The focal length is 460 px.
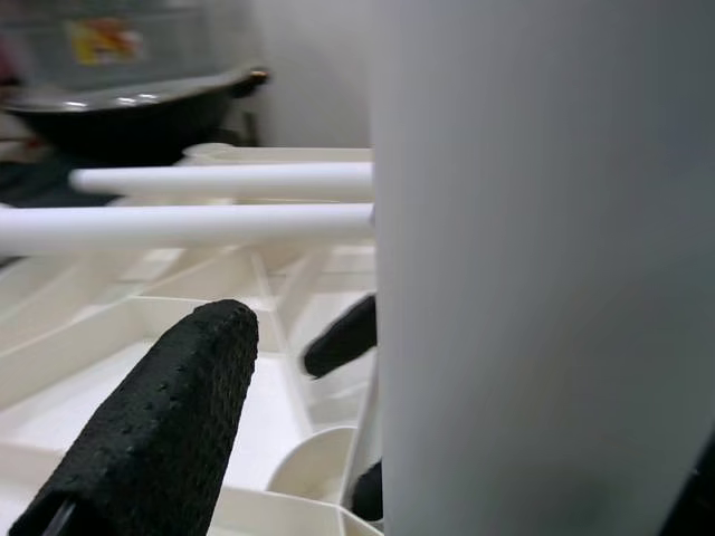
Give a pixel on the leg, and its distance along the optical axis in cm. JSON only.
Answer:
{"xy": [536, 269], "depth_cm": 5.2}

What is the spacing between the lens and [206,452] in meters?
0.070

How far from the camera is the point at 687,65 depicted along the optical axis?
1.58 inches

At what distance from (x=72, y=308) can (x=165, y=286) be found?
72mm

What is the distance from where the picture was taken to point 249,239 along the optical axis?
0.327 m

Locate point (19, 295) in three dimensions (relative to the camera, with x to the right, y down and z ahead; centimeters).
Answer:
(-23.9, 1.7, 31.7)

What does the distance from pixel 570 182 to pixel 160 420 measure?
5.9cm

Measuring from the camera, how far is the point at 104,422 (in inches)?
2.44

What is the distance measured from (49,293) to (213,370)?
1.006 feet

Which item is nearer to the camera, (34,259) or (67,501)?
(67,501)

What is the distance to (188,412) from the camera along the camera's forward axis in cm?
6.6

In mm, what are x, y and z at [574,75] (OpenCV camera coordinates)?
(20, -18, 41)

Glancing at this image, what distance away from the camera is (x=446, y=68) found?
47 mm

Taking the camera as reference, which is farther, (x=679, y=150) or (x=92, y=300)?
(x=92, y=300)

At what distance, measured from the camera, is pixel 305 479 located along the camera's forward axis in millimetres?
203

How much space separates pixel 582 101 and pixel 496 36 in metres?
0.010

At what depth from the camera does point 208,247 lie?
329 millimetres

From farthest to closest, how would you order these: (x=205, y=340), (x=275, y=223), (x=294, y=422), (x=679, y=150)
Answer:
(x=275, y=223)
(x=294, y=422)
(x=205, y=340)
(x=679, y=150)
